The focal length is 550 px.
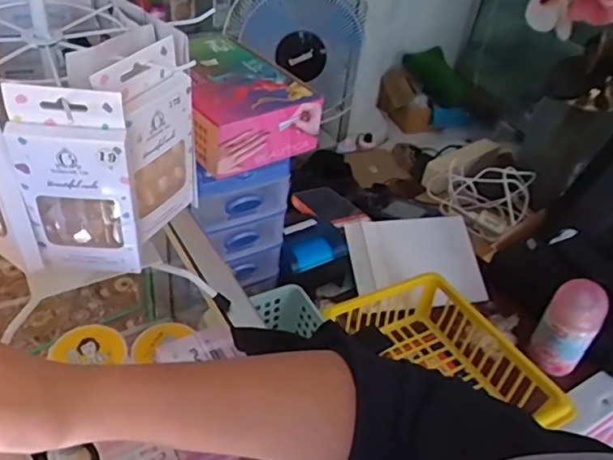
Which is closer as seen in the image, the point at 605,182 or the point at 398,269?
the point at 605,182

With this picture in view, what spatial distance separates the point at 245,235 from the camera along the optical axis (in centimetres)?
70.8

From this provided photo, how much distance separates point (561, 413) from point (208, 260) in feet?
1.428

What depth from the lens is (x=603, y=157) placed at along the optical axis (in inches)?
27.20

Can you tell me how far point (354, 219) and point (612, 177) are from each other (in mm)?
348

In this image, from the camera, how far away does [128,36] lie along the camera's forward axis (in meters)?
0.355

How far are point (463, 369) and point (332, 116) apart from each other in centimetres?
159.4

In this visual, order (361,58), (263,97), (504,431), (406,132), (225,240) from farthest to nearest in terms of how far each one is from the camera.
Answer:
(406,132)
(361,58)
(225,240)
(263,97)
(504,431)

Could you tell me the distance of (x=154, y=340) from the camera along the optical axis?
651mm

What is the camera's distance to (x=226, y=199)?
66.0 centimetres

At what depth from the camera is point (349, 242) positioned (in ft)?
2.802

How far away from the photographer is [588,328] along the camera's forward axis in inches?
28.27

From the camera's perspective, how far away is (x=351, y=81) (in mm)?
2227

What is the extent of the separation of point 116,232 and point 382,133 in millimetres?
2469

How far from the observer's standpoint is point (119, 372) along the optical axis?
0.307 m

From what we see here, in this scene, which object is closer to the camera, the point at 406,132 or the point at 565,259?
the point at 565,259

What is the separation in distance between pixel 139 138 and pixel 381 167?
5.964ft

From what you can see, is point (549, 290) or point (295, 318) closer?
point (295, 318)

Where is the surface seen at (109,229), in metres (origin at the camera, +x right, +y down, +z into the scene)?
(-0.135, 0.000, 0.371)

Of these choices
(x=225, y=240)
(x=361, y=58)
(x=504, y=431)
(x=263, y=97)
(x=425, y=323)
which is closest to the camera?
(x=504, y=431)

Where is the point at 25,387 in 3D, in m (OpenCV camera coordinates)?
(-0.134, 0.075, 0.257)

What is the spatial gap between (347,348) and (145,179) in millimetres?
185

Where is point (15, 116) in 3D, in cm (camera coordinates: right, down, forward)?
(-16.9, -6.6, 31.2)
